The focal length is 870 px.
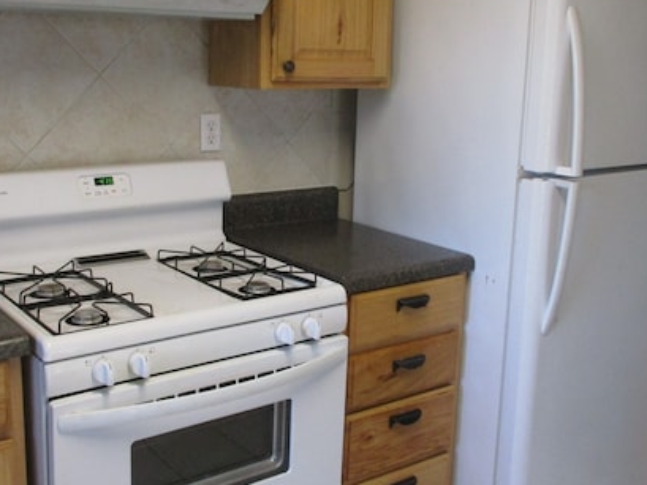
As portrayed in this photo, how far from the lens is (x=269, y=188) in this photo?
2.67 m

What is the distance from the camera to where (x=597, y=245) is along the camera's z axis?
93.4 inches

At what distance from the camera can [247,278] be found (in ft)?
6.97

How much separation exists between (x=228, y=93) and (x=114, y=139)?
383 millimetres

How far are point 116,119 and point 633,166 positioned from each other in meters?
1.43

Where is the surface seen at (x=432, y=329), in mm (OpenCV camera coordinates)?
(291, 232, 2348)

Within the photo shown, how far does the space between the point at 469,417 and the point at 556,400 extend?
9.6 inches

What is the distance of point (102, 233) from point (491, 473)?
125 cm

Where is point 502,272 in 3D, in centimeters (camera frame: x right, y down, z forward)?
(47, 8, 231)

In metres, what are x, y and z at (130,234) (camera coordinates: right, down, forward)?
(-0.51, -0.02, 2.28)

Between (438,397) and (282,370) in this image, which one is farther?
(438,397)

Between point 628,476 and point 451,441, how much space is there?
64 centimetres

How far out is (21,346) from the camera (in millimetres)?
1637

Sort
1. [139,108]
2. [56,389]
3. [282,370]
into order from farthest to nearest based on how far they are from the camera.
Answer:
[139,108], [282,370], [56,389]

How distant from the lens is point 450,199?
242 cm

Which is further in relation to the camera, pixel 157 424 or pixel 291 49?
pixel 291 49

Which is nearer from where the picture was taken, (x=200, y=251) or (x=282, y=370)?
(x=282, y=370)

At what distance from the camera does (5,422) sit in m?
1.67

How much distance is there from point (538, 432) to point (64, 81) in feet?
5.13

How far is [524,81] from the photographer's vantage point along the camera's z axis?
218cm

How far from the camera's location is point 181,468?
1896mm

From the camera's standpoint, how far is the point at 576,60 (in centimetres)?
212

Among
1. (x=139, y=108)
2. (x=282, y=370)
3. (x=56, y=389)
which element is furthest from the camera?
(x=139, y=108)
